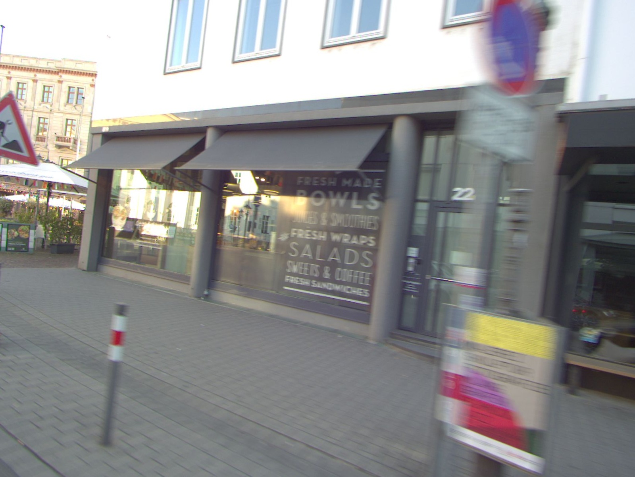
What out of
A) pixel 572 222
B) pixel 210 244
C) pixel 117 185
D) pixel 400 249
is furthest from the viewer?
pixel 117 185

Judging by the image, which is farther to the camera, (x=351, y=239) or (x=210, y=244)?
(x=210, y=244)

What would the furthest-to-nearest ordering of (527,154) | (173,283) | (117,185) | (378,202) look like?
1. (117,185)
2. (173,283)
3. (378,202)
4. (527,154)

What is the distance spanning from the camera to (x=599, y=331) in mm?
6188

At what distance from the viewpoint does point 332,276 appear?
7.71 m

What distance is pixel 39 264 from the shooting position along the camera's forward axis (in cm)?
1097

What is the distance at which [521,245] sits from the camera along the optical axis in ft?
8.85

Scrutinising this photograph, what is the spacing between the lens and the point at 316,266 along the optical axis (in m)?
7.90

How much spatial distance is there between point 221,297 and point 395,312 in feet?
13.3

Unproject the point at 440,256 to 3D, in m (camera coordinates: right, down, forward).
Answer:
(2.15, 0.31, 7.01)

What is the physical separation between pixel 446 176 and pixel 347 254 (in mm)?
5350

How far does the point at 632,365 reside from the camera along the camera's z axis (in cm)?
536

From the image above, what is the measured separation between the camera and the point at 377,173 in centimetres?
744

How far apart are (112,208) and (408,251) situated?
8921mm

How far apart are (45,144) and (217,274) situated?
42.2 metres

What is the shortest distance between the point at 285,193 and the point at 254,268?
5.66ft

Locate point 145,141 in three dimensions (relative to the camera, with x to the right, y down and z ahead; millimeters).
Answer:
(-4587, -2479, 10241)

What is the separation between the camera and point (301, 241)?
319 inches

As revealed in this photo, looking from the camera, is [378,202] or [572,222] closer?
[572,222]

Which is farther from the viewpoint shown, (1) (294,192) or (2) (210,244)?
(2) (210,244)

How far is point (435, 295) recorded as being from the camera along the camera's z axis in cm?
699

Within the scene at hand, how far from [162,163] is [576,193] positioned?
25.1ft

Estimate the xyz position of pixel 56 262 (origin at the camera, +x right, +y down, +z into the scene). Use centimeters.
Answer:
(-810, 71, 1168)
